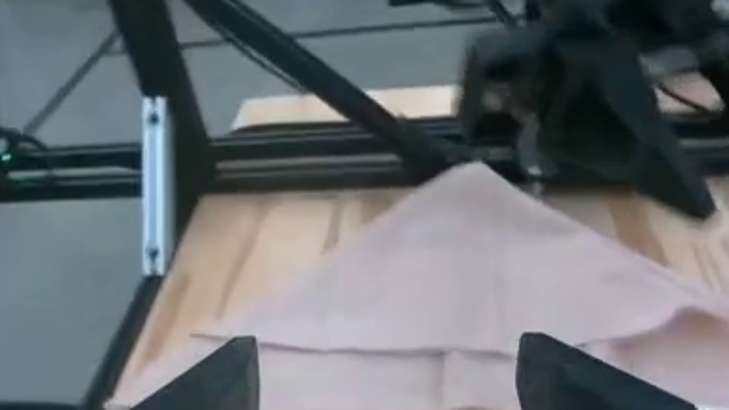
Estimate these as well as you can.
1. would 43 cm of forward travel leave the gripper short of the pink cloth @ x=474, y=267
no
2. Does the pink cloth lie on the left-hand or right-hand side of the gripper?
right
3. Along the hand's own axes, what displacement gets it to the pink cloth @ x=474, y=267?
9.7 cm right, 12.0 cm down, 33.4 cm forward
